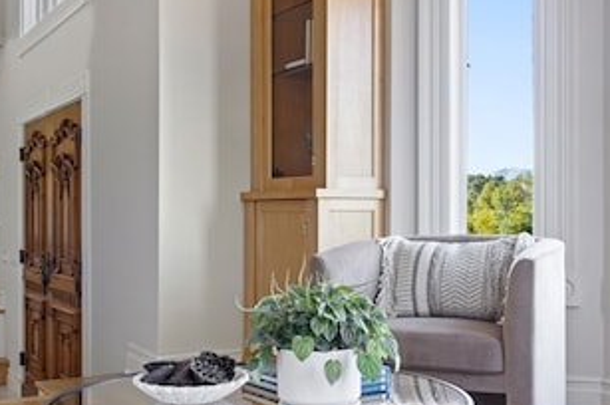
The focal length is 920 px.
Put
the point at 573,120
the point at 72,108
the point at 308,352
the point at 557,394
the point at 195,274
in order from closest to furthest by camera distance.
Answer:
the point at 308,352 < the point at 557,394 < the point at 573,120 < the point at 195,274 < the point at 72,108

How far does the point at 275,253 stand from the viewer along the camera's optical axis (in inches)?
172

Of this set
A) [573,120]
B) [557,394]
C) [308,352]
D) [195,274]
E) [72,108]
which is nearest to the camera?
[308,352]

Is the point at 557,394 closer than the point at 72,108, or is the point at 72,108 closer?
the point at 557,394

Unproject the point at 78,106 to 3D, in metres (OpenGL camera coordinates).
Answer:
(-1.43, 0.61, -5.86)

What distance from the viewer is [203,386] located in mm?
1979

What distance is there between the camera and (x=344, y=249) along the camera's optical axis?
3.51m

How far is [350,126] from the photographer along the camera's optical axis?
4.16 metres

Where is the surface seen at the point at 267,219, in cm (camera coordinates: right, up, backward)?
(-18, -8, -444)

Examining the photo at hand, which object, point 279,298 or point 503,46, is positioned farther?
point 503,46

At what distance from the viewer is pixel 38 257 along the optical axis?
6826 millimetres

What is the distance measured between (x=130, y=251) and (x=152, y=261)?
345 millimetres

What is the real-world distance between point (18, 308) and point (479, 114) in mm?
4657

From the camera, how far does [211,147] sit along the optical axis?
4.67 metres

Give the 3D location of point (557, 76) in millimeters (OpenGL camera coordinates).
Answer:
(1087, 544, -3950)

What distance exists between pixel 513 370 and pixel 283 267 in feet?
5.43

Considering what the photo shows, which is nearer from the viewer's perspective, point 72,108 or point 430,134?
point 430,134

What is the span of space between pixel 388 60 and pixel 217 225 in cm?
122

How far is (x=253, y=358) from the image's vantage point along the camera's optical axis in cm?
209

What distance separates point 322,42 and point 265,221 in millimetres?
918

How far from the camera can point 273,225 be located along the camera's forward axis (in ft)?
14.4

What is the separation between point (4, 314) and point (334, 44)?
5.12m

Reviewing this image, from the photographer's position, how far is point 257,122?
15.0 ft
